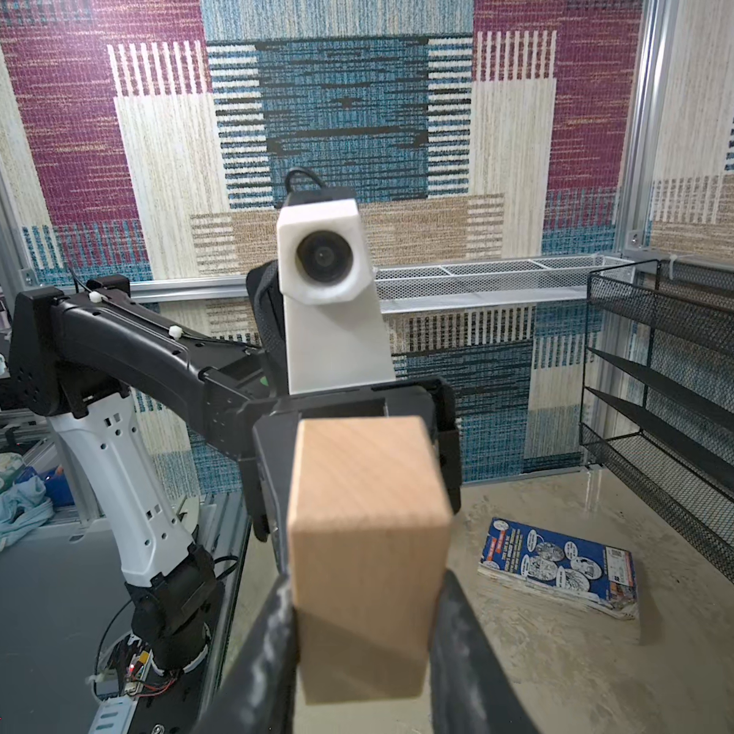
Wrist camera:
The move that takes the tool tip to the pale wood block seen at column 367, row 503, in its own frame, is 2 millimeters to the right, 32 millimeters up and 5 millimeters back.
